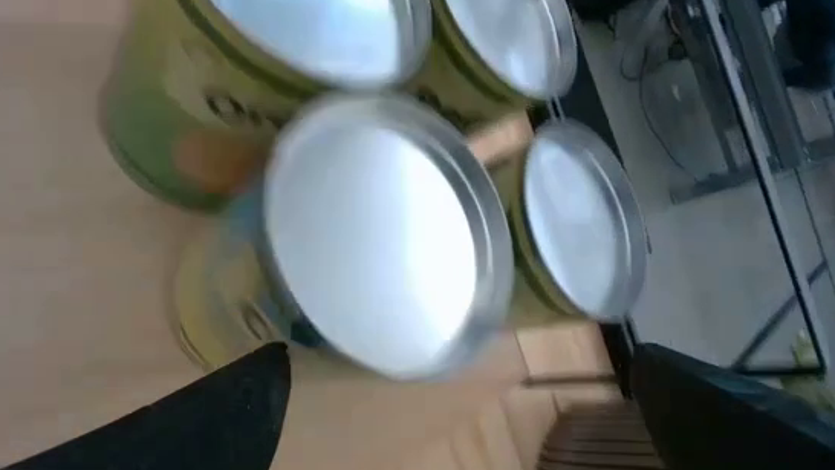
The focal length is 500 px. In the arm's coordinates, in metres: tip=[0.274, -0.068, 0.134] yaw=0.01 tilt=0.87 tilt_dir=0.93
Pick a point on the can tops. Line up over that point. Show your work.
Can tops: pixel (383, 230)
Going straight down, the gripper lands at: (451, 362)
Error right in the image ≈ -0.020 m
Error up in the image ≈ 0.027 m
Image right, in the arm's axes = (cos(yaw), sin(yaw)) = (cos(0.01), sin(0.01)) = (1.000, 0.010)
Image up, in the arm's axes = (-sin(yaw), cos(yaw)) = (-0.010, 1.000)
Move = error right × image right + error up × image up = -0.020 × (1.000, 0.010) + 0.027 × (-0.010, 1.000) = (-0.020, 0.027) m
Target = tip + move = (0.274, -0.068) + (-0.020, 0.027) = (0.254, -0.041) m
Length of the move = √((-0.020)² + 0.027²) = 0.034 m
Already lined up (within 0.02 m)? 0.034 ≥ 0.02, so no
